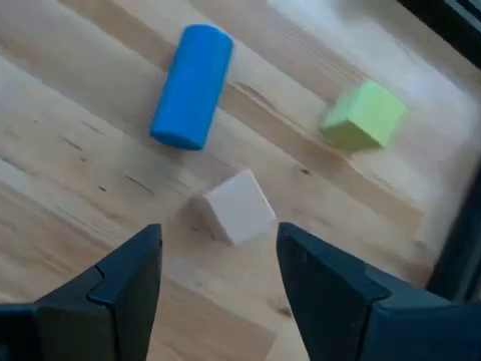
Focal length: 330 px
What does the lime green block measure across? around 3.8 centimetres
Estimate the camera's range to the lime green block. around 18.6 centimetres
